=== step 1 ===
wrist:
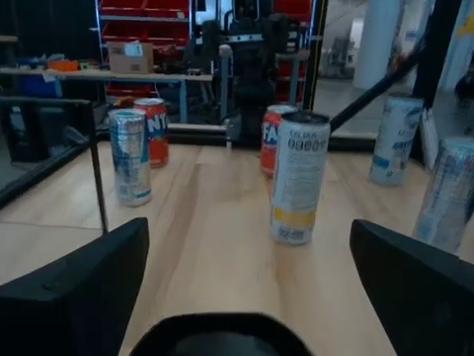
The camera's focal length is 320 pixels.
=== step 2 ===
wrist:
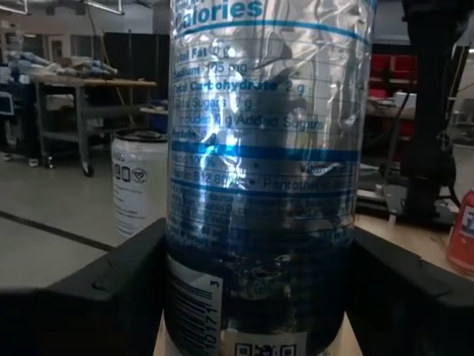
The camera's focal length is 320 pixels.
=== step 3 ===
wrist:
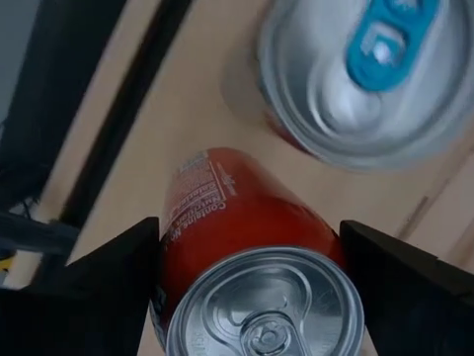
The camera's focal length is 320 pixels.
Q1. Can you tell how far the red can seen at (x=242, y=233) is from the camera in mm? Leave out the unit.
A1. 79

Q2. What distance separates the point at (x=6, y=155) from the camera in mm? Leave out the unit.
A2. 554

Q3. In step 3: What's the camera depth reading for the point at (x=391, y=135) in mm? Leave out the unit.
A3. 71

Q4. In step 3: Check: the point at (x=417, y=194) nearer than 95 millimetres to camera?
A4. Nope

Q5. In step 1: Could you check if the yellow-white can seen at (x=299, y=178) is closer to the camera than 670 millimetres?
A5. Yep

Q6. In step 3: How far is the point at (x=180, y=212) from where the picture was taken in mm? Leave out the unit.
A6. 100

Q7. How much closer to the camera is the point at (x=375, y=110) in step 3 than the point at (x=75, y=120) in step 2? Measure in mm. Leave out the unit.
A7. 3229

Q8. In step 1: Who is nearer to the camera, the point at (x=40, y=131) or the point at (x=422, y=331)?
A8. point at (x=422, y=331)

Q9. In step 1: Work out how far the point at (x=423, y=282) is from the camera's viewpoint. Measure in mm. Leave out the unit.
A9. 77

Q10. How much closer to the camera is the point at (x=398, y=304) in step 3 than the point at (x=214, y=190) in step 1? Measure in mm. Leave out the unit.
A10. 460

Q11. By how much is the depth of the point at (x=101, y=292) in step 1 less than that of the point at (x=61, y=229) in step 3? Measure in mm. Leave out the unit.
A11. 159

